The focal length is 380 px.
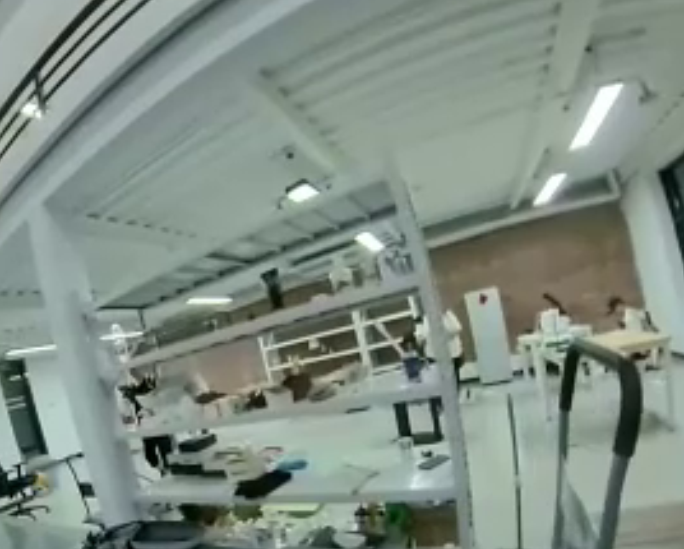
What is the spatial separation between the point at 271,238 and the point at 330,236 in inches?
12.70

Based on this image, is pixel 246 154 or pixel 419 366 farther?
pixel 246 154

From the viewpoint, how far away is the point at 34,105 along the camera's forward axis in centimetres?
249.4

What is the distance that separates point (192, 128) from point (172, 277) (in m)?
1.050

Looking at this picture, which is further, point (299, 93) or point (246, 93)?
point (299, 93)

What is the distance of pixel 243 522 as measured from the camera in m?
2.141

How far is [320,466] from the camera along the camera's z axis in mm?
1938

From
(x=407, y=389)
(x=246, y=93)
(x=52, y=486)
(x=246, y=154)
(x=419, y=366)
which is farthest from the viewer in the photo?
(x=52, y=486)

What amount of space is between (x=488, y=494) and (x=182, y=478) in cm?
217.3

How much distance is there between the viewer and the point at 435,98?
314.8 centimetres

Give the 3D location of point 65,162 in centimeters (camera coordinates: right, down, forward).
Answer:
(-159.2, -80.2, 201.2)

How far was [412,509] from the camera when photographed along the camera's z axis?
1678 millimetres

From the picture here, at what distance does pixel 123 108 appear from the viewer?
6.153ft

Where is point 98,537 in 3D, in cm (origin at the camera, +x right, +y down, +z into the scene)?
(-135.4, 148.3, 154.1)

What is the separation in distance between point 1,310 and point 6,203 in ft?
7.581

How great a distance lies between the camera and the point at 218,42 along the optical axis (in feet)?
5.620

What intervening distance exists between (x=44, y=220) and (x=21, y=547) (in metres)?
2.507

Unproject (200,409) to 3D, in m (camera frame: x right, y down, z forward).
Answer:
(-0.722, 0.690, 1.824)

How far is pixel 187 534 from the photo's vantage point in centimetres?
168.7

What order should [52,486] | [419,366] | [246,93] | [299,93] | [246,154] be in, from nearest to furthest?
1. [419,366]
2. [246,93]
3. [299,93]
4. [246,154]
5. [52,486]

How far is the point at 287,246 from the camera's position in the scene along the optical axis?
2293 mm

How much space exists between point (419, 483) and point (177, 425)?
128.6 cm

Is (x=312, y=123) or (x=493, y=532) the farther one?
(x=312, y=123)
